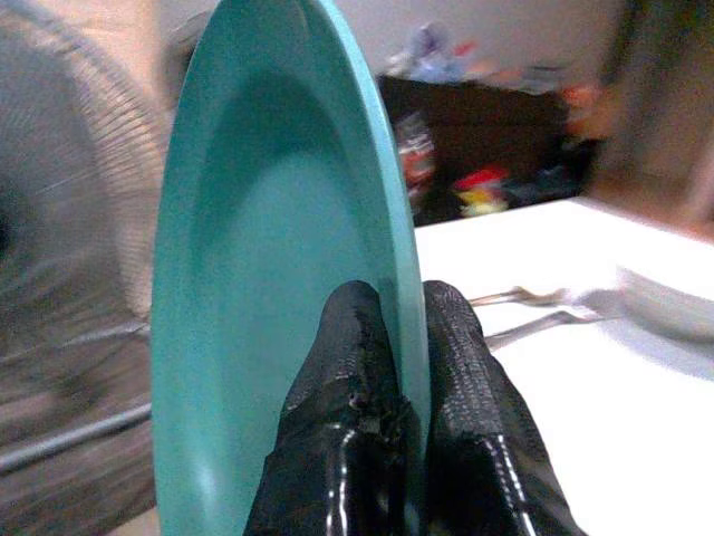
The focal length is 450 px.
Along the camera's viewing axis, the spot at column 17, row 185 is 0.458m out.
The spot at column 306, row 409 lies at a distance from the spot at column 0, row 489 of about 0.625m.
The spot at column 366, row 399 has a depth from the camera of 0.061m.
